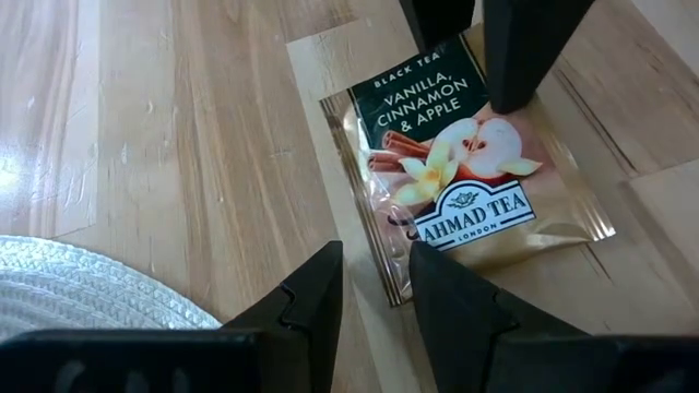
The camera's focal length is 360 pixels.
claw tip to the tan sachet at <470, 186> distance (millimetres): 34
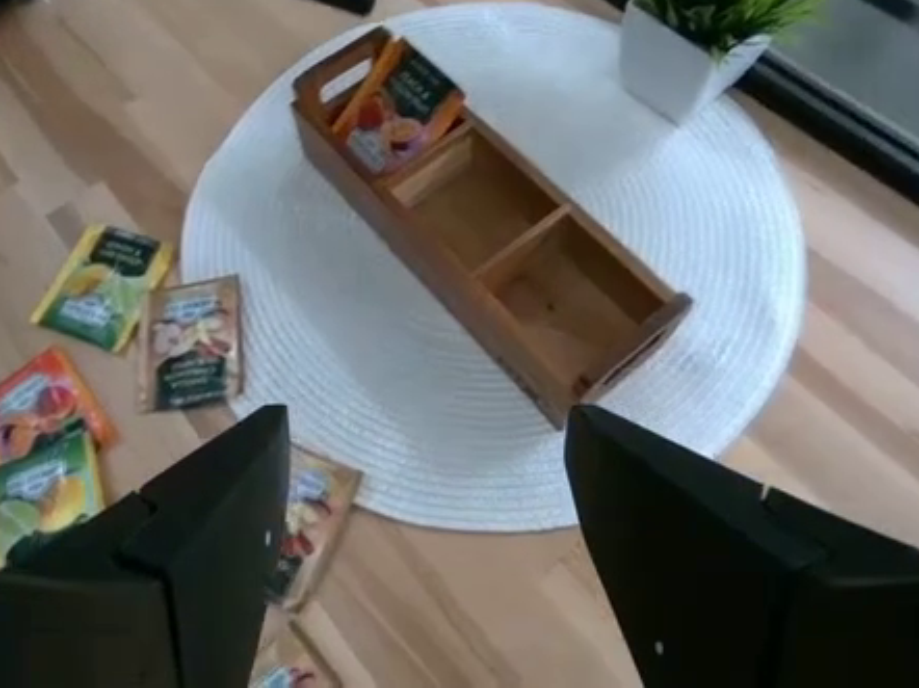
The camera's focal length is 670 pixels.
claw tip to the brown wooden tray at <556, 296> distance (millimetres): 286
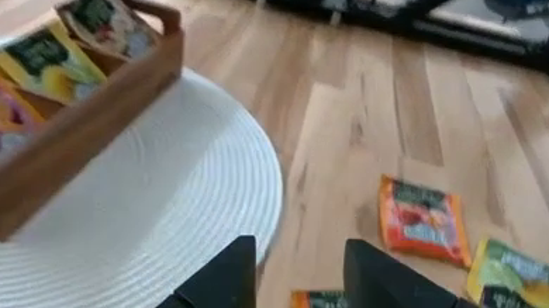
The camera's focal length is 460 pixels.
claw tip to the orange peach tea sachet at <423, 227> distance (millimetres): 247
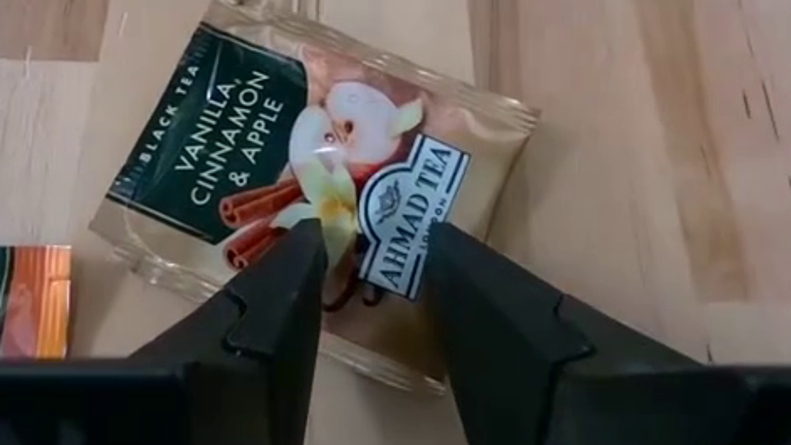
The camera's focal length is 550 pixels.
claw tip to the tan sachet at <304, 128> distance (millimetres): 30
